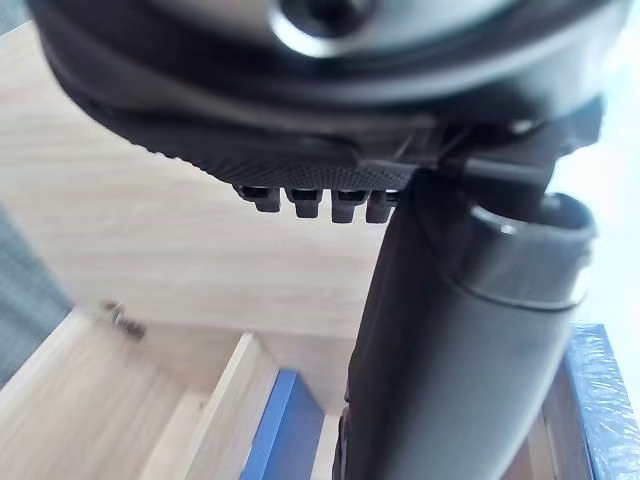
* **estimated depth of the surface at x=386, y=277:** 55 mm.
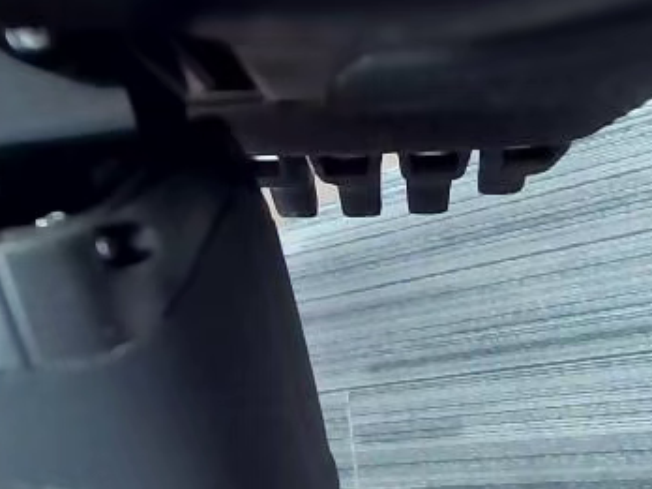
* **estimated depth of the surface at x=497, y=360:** 588 mm.
